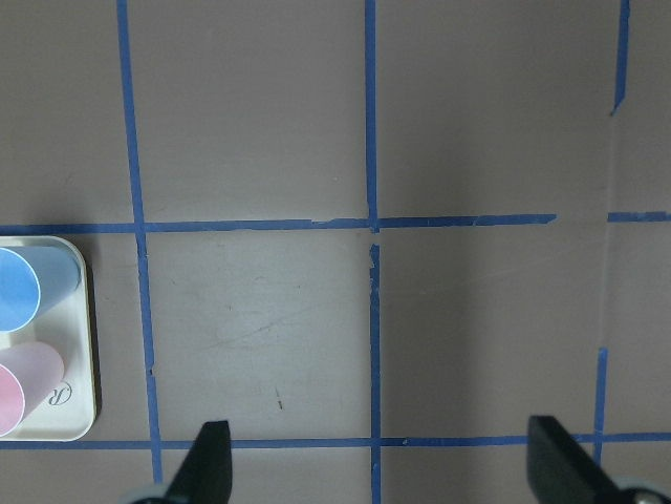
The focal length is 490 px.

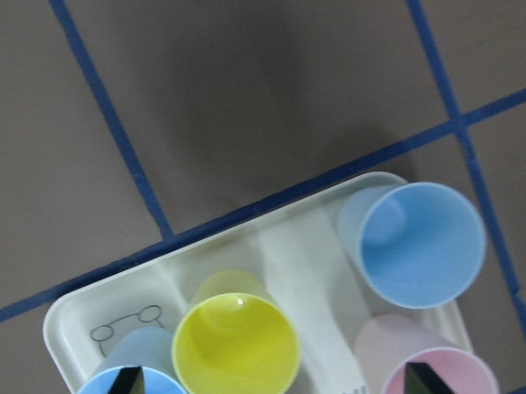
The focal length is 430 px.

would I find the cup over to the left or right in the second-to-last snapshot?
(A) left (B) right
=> (A)
